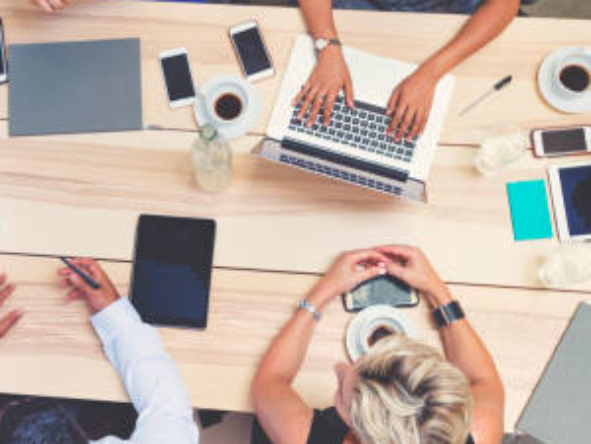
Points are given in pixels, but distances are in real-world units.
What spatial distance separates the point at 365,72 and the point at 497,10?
34cm

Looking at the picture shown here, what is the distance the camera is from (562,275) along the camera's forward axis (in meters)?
1.63

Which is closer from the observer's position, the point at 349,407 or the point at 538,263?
the point at 349,407

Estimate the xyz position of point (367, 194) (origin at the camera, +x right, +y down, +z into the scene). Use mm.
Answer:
(158, -61, 1671)

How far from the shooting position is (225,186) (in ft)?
5.35

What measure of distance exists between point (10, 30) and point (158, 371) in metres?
0.92

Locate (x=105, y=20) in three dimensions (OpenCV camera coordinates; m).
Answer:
(-0.47, -0.49, 1.72)

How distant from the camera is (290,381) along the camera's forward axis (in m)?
1.52

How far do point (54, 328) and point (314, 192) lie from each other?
2.18ft

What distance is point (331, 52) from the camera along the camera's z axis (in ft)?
5.60

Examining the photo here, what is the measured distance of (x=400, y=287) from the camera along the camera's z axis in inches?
63.6

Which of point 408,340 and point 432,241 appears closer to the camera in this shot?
point 408,340

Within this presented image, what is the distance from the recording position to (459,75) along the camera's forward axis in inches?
68.9

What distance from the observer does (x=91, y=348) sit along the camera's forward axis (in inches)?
59.8

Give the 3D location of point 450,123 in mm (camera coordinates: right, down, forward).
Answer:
(345, -224, 1715)

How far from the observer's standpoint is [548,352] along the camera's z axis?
1620mm

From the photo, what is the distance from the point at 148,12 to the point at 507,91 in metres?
0.87

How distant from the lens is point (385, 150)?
1.68m

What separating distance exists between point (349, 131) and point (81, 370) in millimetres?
816

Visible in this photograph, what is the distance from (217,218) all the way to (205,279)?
15 cm
